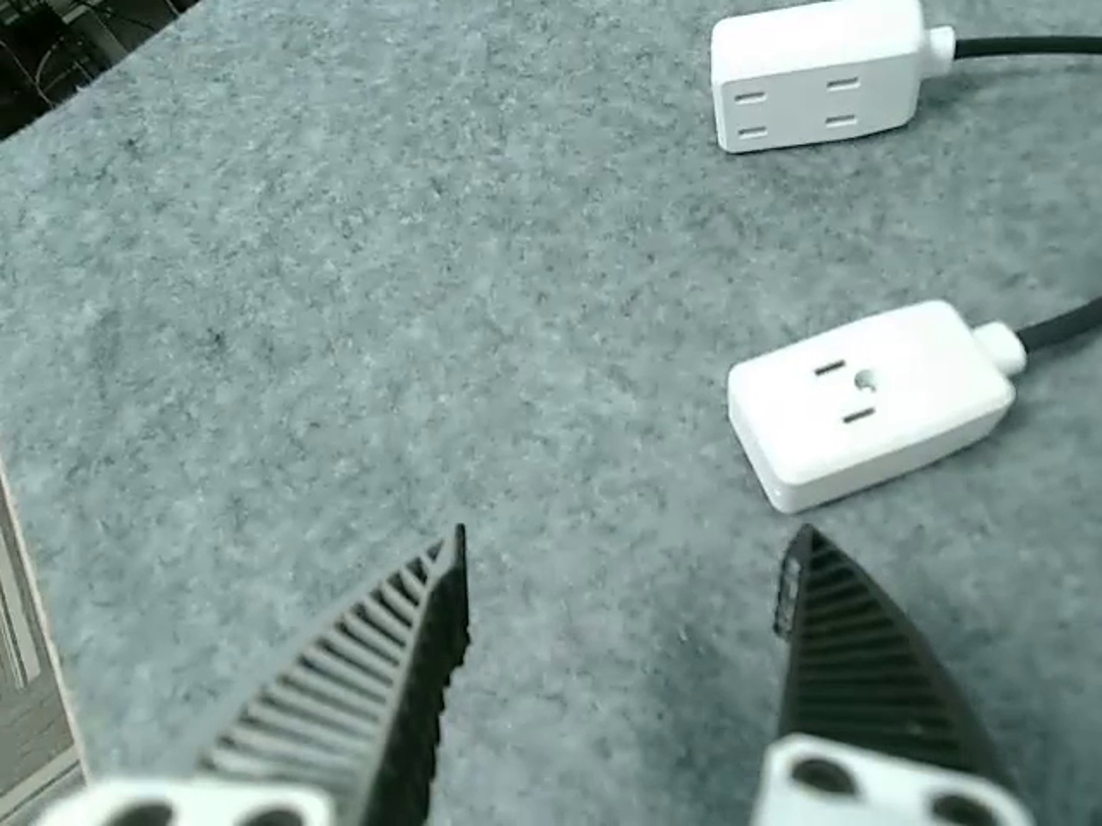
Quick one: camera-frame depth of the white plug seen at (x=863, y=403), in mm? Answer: 154 mm
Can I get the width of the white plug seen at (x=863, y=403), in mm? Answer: 32 mm
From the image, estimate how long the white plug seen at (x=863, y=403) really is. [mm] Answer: 58 mm
